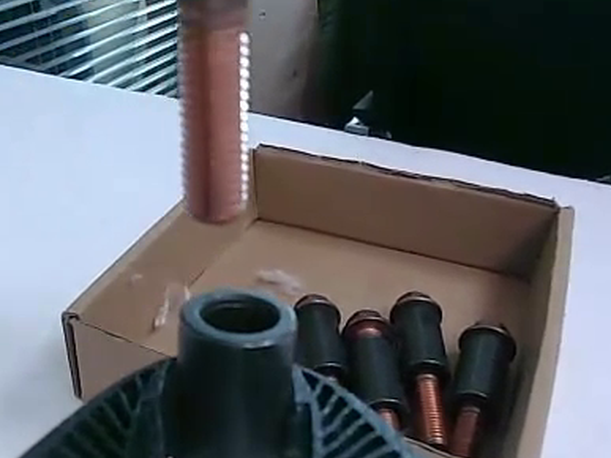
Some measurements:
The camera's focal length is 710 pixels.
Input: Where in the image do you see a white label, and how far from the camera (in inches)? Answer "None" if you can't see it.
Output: None
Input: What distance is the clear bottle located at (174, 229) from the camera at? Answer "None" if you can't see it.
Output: None
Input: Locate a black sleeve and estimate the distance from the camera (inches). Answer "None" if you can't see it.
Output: (237, 394), 4.5 inches
